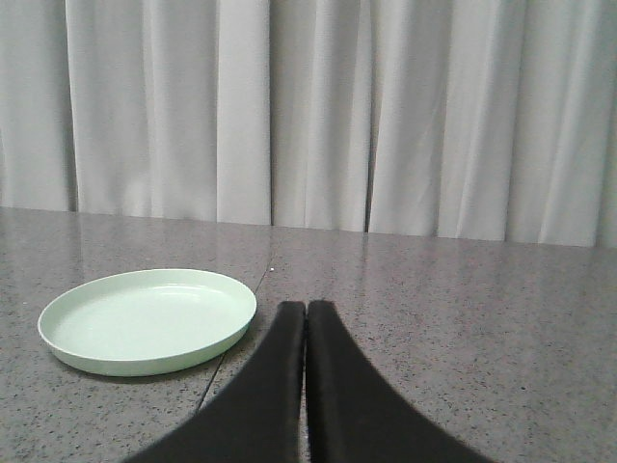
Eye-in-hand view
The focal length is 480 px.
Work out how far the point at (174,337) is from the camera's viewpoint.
About 426 mm
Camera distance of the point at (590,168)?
About 750 mm
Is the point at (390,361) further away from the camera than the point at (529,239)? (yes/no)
No
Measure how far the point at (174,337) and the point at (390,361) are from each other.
About 190 mm
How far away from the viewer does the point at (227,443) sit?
About 61 mm
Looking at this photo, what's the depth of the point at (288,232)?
About 769 mm
